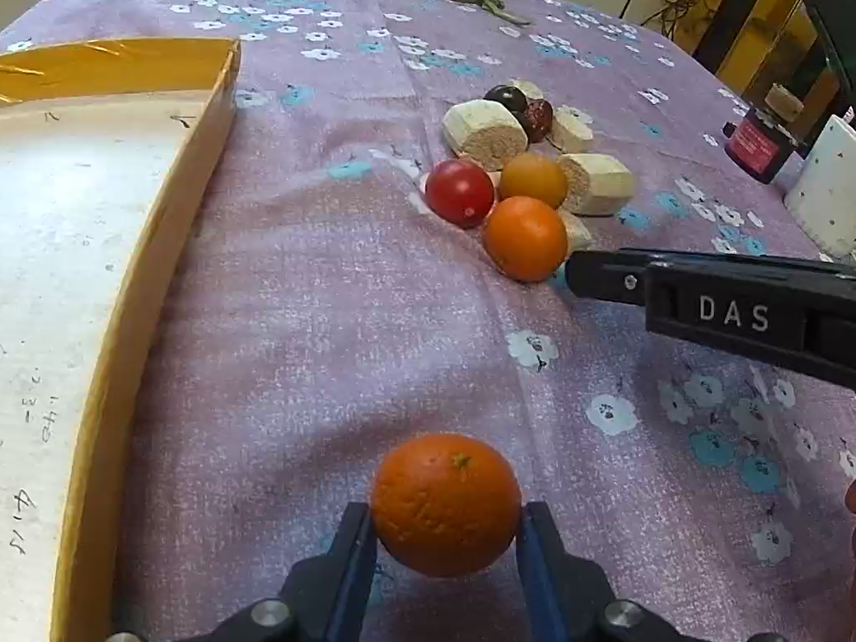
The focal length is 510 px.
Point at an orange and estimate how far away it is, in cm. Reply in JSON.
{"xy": [444, 500], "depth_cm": 10.4}
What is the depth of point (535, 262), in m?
0.194
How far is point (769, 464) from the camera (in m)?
0.190
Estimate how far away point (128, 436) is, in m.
0.125
